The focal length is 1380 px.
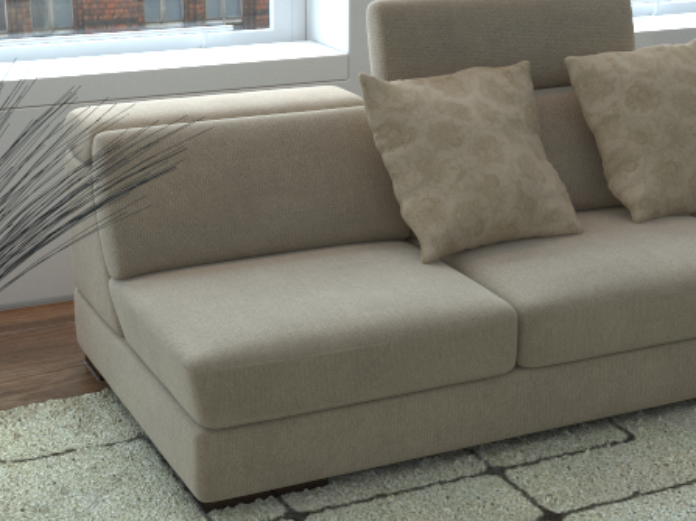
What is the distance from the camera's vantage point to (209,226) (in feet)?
10.7

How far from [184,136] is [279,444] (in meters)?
0.83

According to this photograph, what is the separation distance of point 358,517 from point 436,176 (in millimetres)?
891

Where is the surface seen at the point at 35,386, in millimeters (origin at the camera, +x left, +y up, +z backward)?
(801, -323, -3544)

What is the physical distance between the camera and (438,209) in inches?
130

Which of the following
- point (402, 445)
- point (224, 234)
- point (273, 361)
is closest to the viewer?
point (273, 361)

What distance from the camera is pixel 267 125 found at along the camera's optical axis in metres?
3.38

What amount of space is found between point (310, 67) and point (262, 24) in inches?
13.7

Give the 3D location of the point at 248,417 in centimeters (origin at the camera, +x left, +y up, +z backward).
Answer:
(20, -32, -282)

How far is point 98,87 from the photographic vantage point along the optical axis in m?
4.01

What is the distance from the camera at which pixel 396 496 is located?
295cm

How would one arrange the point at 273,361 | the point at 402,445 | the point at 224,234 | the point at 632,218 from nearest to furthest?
1. the point at 273,361
2. the point at 402,445
3. the point at 224,234
4. the point at 632,218

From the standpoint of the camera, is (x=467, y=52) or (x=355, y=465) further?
(x=467, y=52)

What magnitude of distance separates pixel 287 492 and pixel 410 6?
133cm

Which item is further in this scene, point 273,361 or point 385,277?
point 385,277

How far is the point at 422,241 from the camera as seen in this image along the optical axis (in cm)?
328

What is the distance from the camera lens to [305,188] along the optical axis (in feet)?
11.0

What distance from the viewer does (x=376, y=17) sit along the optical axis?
3535 mm

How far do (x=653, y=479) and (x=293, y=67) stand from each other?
6.03 ft

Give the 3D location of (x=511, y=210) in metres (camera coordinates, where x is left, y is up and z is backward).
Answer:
(-0.40, 0.12, -3.36)

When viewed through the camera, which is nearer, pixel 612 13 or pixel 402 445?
pixel 402 445

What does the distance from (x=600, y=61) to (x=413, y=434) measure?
1.23m

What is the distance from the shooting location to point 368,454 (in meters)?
2.99
